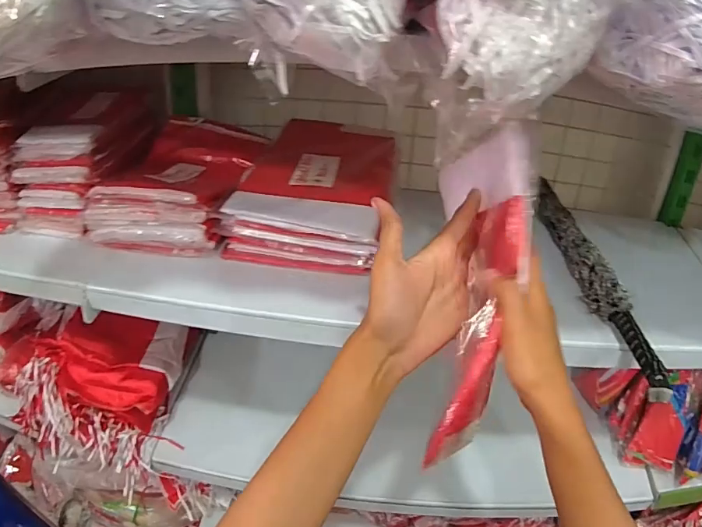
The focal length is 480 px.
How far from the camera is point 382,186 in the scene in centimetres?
61.8

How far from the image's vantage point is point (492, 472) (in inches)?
28.28

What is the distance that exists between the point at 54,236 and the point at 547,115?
776 mm

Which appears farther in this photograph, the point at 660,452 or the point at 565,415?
the point at 660,452

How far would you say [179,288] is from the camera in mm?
524

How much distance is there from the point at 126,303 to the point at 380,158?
0.39m

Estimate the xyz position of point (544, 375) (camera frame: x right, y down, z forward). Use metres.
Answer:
(0.136, 0.080, 0.313)

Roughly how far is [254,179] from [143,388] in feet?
1.23

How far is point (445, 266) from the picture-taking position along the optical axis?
357 mm

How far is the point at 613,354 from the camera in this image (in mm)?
480

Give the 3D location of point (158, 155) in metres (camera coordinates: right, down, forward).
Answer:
(-0.310, -0.170, 0.712)

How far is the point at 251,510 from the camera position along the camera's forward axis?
291mm

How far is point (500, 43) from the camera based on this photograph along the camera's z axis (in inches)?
8.95

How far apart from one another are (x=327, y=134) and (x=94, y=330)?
0.50 meters

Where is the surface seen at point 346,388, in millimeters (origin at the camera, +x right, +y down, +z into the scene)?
(-4, 89, 336)

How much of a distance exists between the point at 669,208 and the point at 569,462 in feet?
2.10

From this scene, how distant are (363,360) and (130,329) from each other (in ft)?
1.87

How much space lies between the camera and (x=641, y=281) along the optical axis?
0.61 metres

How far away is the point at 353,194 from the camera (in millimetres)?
592

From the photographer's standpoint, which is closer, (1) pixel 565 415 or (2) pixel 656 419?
(1) pixel 565 415
